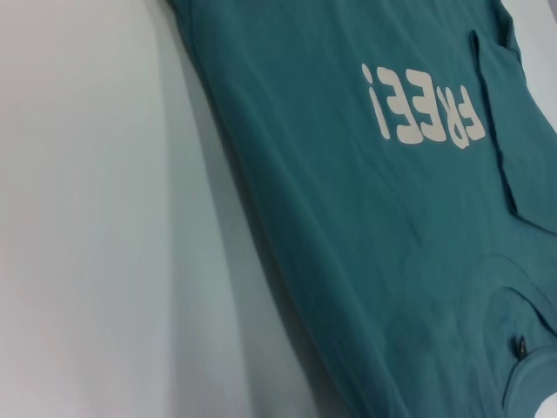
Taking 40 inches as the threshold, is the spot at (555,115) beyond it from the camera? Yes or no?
No
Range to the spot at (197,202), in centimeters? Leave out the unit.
21.0
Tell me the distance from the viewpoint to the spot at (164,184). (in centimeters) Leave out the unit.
20.2
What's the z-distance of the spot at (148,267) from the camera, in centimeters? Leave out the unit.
18.5
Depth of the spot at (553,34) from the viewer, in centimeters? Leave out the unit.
78.6
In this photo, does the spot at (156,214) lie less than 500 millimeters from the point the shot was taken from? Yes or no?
Yes
